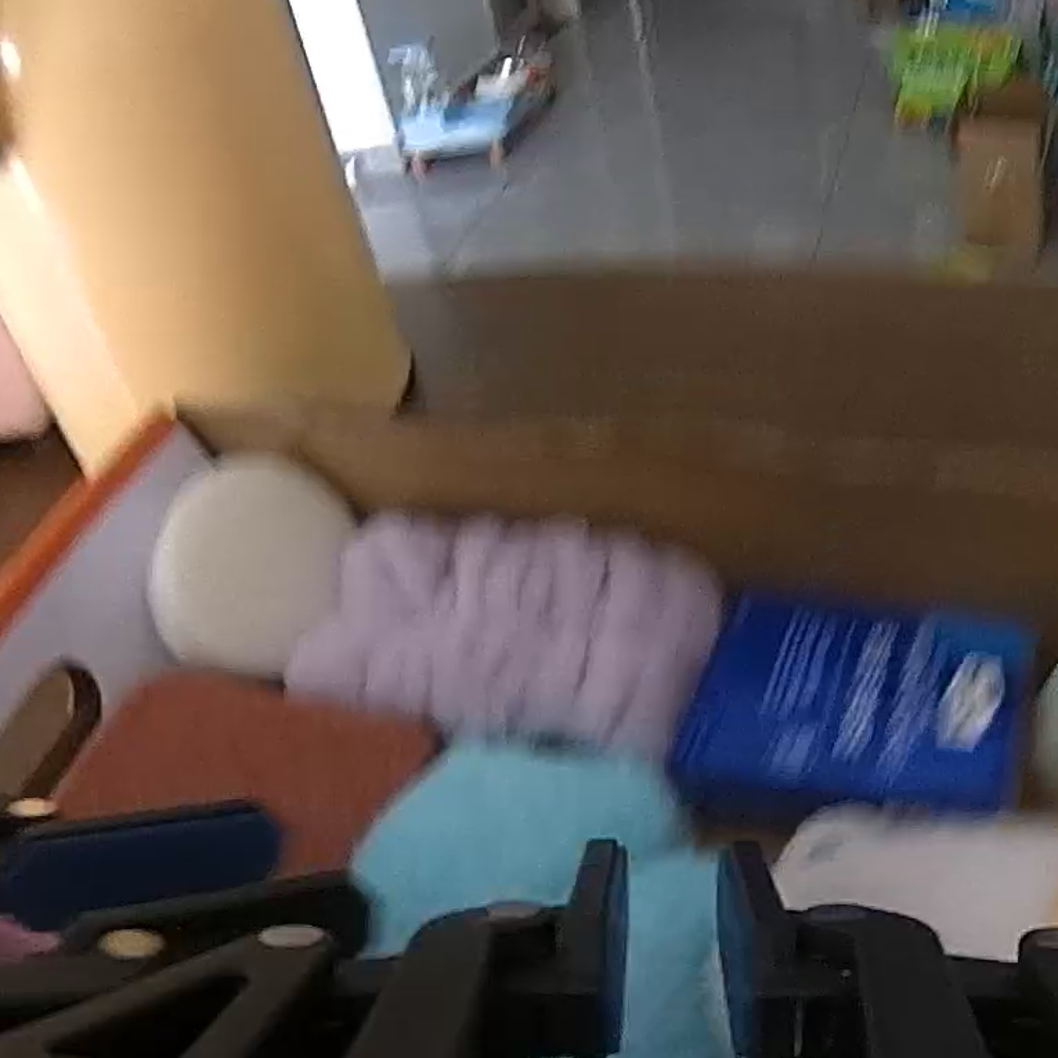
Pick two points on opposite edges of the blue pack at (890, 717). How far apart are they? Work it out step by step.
Actual size ≈ 7.3 cm
Edge pixels: (691, 698), (1028, 731)
Apparent size = √((1028 - 691)² + (731 - 698)²) = 339 px
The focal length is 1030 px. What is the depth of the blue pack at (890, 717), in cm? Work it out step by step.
Depth = focal length × actual size / apparent size = 1030 × 7.3 / 339 = 22.2 cm
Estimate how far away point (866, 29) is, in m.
2.891
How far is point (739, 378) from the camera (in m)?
0.346
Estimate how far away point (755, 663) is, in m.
0.227
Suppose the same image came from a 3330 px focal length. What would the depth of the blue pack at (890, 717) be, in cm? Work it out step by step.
Depth = focal length × actual size / apparent size = 3330 × 7.3 / 339 = 71.7 cm
